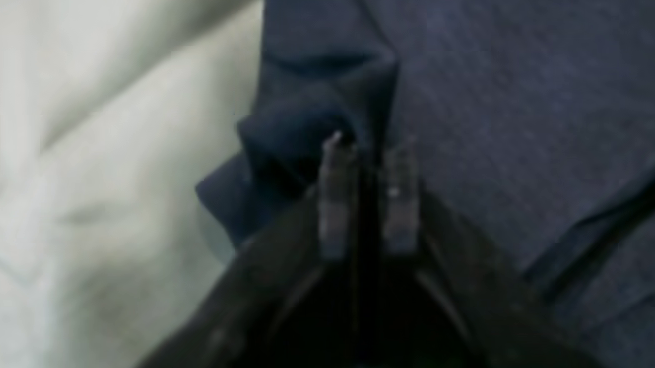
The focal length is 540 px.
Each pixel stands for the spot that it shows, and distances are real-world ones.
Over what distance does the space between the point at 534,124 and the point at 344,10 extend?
2.17 inches

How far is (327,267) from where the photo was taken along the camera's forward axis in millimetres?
87

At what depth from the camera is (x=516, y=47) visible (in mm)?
135

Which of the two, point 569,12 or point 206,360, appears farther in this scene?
point 569,12

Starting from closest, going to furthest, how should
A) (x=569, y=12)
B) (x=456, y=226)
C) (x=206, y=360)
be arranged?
(x=206, y=360) < (x=456, y=226) < (x=569, y=12)

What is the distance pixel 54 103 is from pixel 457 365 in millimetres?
148

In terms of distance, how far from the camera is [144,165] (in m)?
0.171

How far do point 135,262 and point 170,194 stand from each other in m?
0.025

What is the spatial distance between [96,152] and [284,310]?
0.115 meters

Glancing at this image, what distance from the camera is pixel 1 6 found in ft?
0.555

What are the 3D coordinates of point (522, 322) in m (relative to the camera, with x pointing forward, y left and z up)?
(0.071, -0.027, -0.019)

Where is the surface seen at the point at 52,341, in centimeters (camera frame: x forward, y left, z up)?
(17.9, 8.8, -5.1)

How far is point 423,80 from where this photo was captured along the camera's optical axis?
0.136m

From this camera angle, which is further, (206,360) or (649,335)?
(649,335)

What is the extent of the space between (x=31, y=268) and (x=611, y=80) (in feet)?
0.585

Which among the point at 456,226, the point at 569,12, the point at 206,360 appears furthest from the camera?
the point at 569,12

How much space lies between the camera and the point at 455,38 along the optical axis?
135 millimetres

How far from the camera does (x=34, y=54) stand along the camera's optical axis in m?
0.170

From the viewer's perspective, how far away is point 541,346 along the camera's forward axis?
0.217 ft

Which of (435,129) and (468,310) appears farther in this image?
(435,129)

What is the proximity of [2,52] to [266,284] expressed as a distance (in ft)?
0.439

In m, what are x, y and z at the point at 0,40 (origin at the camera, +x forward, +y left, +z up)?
(0.171, 0.095, 0.041)

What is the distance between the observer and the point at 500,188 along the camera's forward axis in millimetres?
137
